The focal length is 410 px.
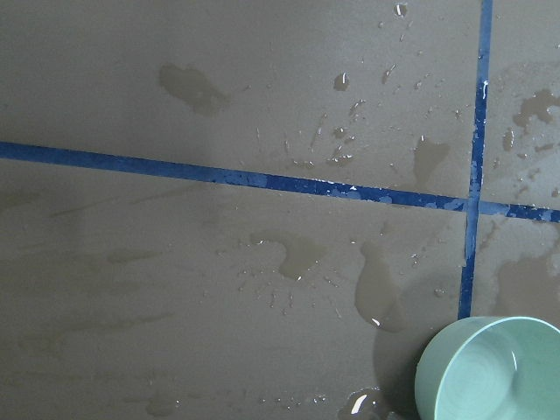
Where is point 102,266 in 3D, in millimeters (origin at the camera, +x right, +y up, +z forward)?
(-111, -34, 255)

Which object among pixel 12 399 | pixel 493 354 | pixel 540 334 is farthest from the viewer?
pixel 493 354

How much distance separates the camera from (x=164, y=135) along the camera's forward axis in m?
0.263

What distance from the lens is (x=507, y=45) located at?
31.8 cm

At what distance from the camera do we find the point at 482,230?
314 millimetres

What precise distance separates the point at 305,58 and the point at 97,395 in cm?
26.0

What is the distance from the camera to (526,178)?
1.057 ft

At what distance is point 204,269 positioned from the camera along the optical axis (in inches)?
10.56

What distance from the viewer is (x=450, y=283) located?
0.308 meters

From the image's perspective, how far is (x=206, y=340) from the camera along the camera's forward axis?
0.881ft

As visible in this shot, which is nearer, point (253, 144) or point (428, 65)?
point (253, 144)

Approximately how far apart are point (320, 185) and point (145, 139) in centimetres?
12.0

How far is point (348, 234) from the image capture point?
290 mm

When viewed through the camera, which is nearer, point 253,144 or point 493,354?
point 253,144

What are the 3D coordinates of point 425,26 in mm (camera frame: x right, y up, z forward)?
(108, 138, 303)

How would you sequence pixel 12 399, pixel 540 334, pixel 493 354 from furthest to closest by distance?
1. pixel 493 354
2. pixel 540 334
3. pixel 12 399

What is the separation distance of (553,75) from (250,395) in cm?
34.1

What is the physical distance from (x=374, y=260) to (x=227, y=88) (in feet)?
0.516

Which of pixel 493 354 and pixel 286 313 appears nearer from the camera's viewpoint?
pixel 286 313

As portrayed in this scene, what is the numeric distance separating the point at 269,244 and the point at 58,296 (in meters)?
0.135

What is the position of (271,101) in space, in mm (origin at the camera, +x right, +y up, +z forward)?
(-6, 76, 278)

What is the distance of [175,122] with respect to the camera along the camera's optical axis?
0.264 meters

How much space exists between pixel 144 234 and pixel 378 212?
162 mm
